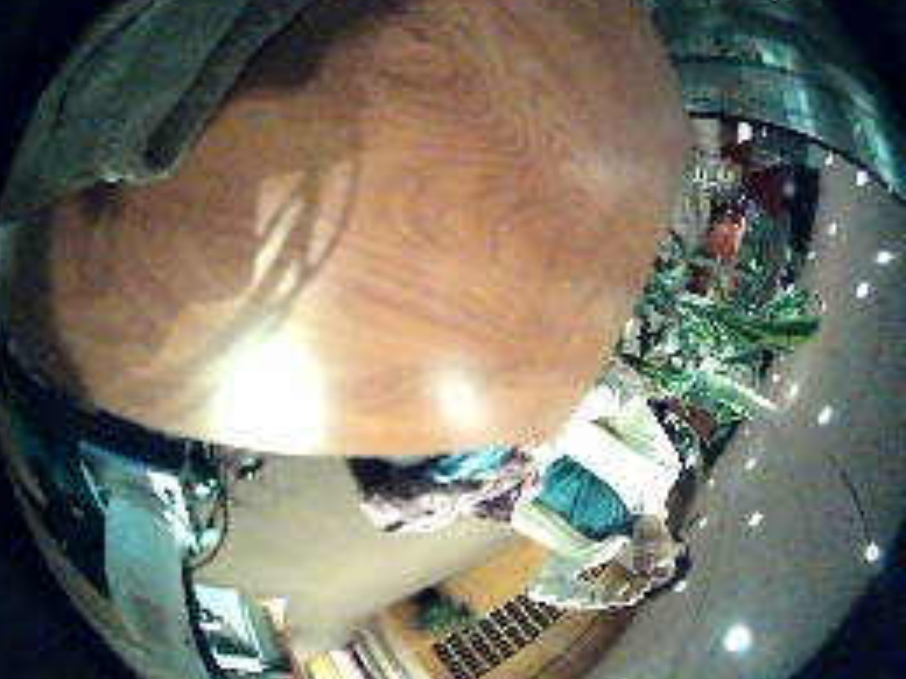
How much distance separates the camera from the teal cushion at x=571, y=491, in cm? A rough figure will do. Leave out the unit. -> 67
